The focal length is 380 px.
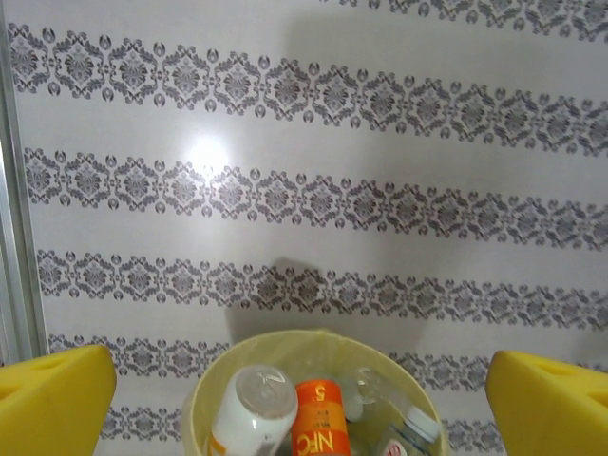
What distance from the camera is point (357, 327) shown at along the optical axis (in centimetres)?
57.2

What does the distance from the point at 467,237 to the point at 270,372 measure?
0.352m

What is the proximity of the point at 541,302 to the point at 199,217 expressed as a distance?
535mm

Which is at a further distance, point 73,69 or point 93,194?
point 93,194

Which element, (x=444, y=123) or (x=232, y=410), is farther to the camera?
(x=444, y=123)

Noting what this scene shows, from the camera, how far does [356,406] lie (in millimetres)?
482

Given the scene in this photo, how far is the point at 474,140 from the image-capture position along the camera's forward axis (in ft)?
1.598

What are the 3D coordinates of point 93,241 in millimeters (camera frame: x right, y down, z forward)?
(-274, 14, 499)

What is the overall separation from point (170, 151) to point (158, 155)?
0.65 inches

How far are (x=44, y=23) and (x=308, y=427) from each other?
0.514 metres

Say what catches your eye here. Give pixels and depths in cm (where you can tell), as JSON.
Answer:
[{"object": "white-capped clear bottle", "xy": [410, 432]}, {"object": "bin", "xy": [201, 399], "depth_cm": 40.3}, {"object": "orange-labelled bottle", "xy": [319, 423], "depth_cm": 36.4}, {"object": "white-bodied bottle", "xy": [251, 410], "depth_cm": 30.4}]

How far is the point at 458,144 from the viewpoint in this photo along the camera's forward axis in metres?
0.488

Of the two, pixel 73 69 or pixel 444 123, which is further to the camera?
pixel 444 123

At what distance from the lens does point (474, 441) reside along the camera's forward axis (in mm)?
670

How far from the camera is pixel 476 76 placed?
46.1 centimetres

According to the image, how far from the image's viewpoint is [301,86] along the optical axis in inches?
17.80

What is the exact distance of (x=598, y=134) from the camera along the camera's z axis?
0.493 m

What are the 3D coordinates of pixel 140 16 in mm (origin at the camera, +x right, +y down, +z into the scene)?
(-176, -240, 413)
